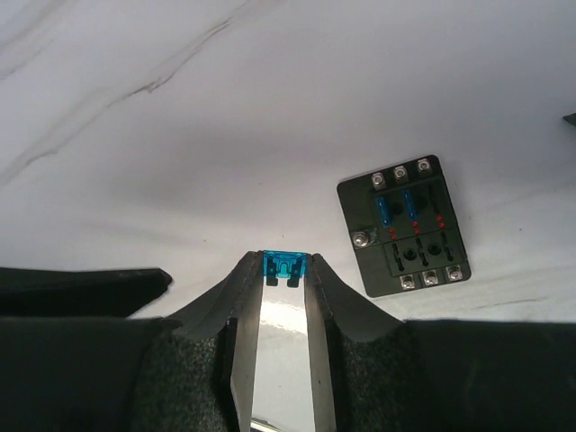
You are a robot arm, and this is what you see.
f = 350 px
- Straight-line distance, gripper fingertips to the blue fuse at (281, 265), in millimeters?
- Distance is 5 millimeters.
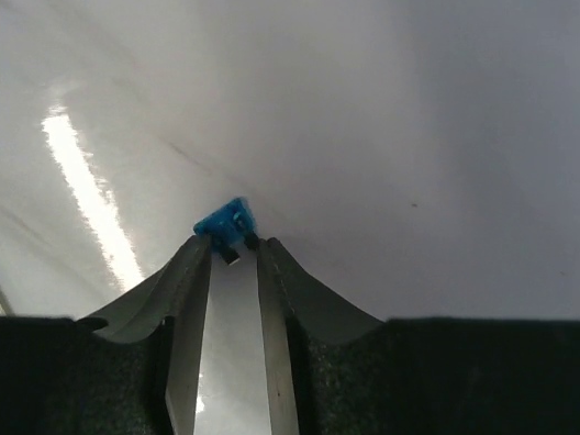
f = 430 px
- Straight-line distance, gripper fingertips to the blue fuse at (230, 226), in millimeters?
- Distance is 7 millimeters.
